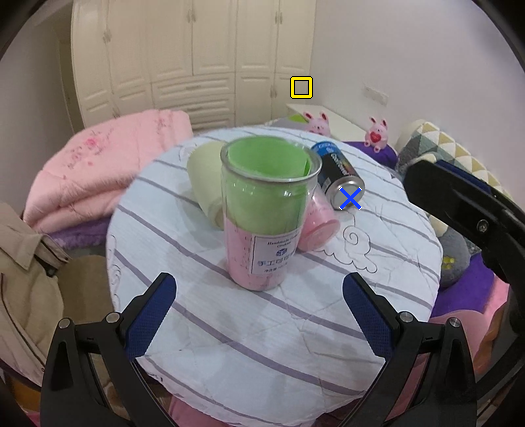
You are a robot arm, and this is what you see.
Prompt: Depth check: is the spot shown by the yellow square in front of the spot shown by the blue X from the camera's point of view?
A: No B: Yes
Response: A

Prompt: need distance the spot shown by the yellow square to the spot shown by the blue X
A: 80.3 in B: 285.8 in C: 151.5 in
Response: A

